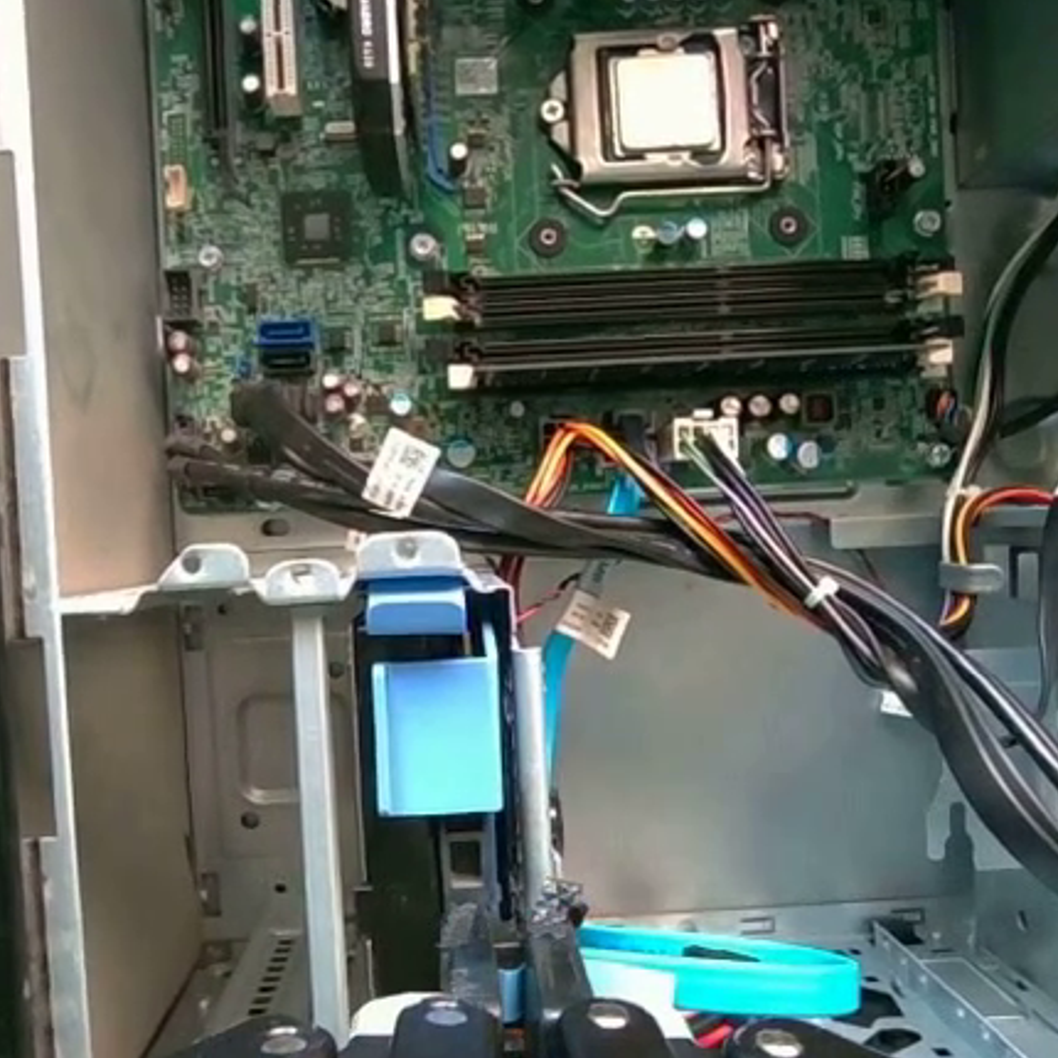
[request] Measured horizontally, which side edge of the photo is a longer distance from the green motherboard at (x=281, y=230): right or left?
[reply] right
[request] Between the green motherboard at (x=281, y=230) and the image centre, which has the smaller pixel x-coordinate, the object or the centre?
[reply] the object
